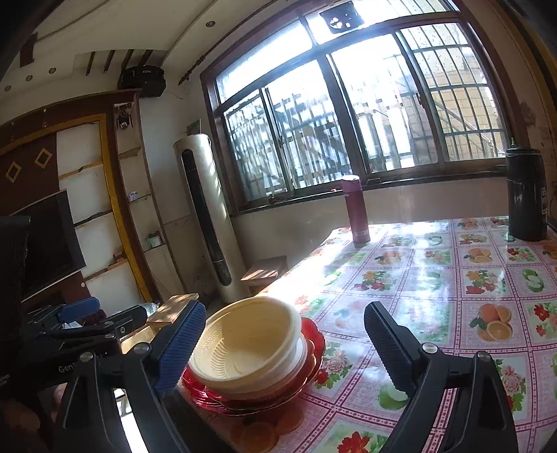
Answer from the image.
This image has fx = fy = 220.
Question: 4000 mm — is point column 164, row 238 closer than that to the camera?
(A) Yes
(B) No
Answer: (A)

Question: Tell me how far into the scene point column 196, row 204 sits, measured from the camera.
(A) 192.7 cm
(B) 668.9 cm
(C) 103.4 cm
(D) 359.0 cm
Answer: (A)

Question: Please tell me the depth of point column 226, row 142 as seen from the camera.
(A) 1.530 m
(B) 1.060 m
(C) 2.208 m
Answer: (C)

